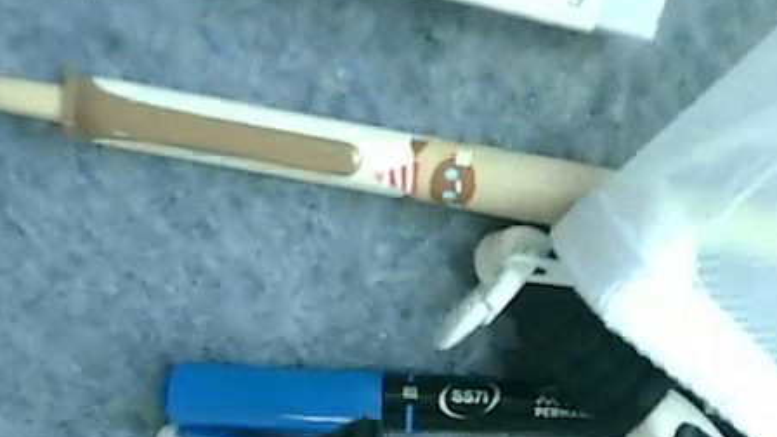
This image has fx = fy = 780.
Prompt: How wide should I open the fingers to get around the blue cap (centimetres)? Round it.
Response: 1 centimeter

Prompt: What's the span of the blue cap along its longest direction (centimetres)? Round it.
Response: 4 centimeters

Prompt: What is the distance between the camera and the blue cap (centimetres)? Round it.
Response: 14 centimeters

